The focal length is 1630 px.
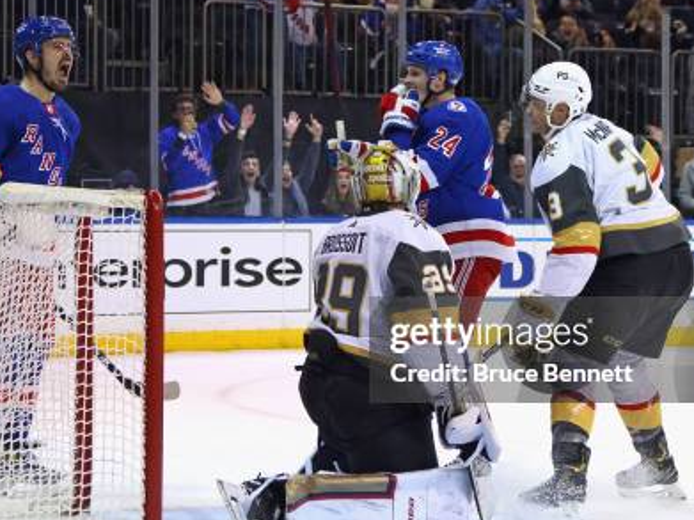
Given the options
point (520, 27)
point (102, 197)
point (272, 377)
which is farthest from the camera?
point (520, 27)

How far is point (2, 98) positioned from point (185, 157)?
4.14 metres

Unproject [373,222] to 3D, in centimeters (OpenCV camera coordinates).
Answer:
(7, -10, 426)

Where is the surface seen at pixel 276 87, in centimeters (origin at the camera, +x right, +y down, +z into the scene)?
(-41, -99, 928)

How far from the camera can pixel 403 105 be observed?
562 centimetres

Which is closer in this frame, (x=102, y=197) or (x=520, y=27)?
(x=102, y=197)

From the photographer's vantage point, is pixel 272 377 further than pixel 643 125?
No

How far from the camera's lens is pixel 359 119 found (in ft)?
31.0

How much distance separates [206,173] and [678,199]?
3.01m

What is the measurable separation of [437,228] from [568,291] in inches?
49.1

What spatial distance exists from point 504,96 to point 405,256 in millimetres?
5746

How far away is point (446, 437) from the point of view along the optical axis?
4.26 metres

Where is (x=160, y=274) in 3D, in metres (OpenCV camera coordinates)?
(-0.45, 0.03, 3.95)

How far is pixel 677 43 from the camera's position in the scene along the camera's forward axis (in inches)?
394

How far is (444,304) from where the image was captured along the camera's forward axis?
13.9 ft

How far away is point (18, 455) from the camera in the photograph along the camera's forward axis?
14.3ft

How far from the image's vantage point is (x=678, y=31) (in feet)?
32.8

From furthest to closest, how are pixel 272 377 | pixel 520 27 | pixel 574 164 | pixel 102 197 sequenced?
pixel 520 27, pixel 272 377, pixel 574 164, pixel 102 197

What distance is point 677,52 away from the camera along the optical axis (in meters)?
10.00

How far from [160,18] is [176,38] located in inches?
5.6

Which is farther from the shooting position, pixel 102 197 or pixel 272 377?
pixel 272 377

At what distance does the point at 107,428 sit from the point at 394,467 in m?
1.36

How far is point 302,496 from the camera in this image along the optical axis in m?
4.10
